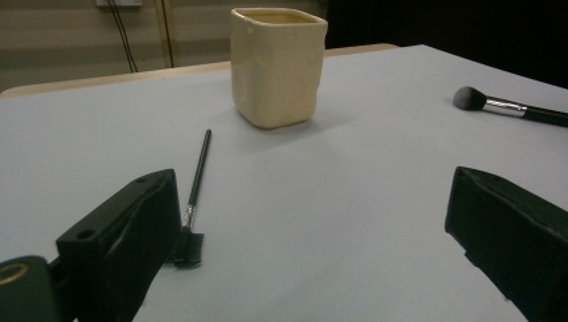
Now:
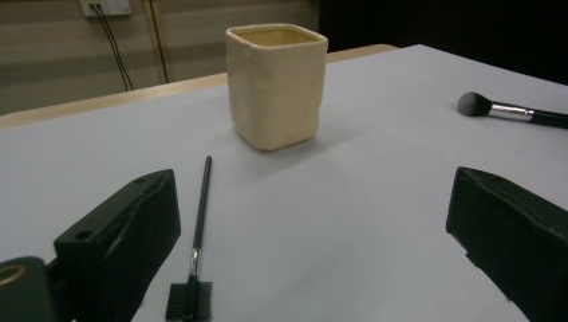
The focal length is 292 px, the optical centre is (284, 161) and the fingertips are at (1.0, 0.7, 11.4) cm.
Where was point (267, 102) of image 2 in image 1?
[266, 79]
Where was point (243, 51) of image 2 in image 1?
[246, 29]
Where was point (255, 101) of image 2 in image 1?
[255, 77]
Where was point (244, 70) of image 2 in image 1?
[246, 48]
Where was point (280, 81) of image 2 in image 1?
[280, 58]
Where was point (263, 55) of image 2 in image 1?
[264, 32]
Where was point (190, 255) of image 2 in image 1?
[185, 210]
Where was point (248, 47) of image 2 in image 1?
[251, 24]
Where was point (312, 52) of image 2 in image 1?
[311, 33]
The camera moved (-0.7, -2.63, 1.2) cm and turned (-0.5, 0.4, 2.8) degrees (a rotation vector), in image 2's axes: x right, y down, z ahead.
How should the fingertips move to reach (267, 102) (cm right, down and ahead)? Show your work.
Match in image 1: (266, 79)
Lens distortion: small
With the camera's turn undone = (266, 79) rotated by (0.5, -0.4, -2.8) degrees = (260, 77)
Disparity in y = 77 - 102 = -25 px
Pixels from centre = 77 - 161 = -84 px
Depth = (focal length * move down - pixels from centre * move ahead) / disparity = (292 * (-2.63) - (-84) * 1.2) / (-25) = (-767.96 - (-100.8)) / (-25) = -667.16 / (-25) = 26.7 cm
Right of the camera = (x - centre x) * depth / focal length = (267 - 284) * 26.7 / 292 = -1.6 cm
Down from the camera = (y - centre y) * depth / focal length = (102 - 161) * 26.7 / 292 = -5.4 cm
From the fingertips = (right, down, depth) - fingertips = (-1.6, -5.4, 26.7) - (1.0, 0.7, 11.4) = (-2.6, -6.1, 15.3) cm
Is that point where the fingertips would close? no
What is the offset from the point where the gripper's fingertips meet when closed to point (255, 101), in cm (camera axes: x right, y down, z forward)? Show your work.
Match in image 1: (255, 77)
Lens distortion: small
With the camera's turn undone = (255, 77) rotated by (0.5, -0.4, -2.8) degrees = (249, 76)
Disparity in y = 76 - 101 = -25 px
Pixels from centre = 76 - 161 = -85 px
Depth = (focal length * move down - pixels from centre * move ahead) / disparity = (292 * (-2.63) - (-85) * 1.2) / (-25) = (-767.96 - (-102)) / (-25) = -665.96 / (-25) = 26.6 cm
Right of the camera = (x - centre x) * depth / focal length = (255 - 284) * 26.6 / 292 = -2.6 cm
Down from the camera = (y - centre y) * depth / focal length = (101 - 161) * 26.6 / 292 = -5.5 cm
From the fingertips = (right, down, depth) - fingertips = (-2.6, -5.5, 26.6) - (1.0, 0.7, 11.4) = (-3.6, -6.2, 15.2) cm
Is that point where the fingertips would close? no
